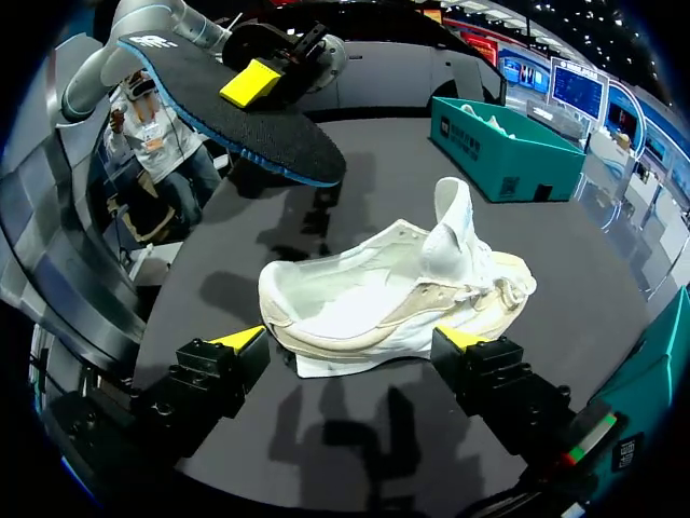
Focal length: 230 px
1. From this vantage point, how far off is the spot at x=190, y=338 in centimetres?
23.3 cm from the camera.
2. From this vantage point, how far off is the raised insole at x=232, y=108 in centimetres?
10.2 cm from the camera.
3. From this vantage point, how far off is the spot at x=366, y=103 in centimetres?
211.2 cm from the camera.
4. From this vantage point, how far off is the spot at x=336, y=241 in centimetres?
34.1 cm from the camera.
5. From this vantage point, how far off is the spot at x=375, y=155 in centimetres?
54.5 cm from the camera.
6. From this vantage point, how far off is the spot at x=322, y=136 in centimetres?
14.7 cm from the camera.
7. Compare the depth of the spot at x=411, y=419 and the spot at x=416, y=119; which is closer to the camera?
Looks like the spot at x=411, y=419.
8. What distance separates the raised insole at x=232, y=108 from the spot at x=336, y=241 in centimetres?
Approximately 25.4 cm.
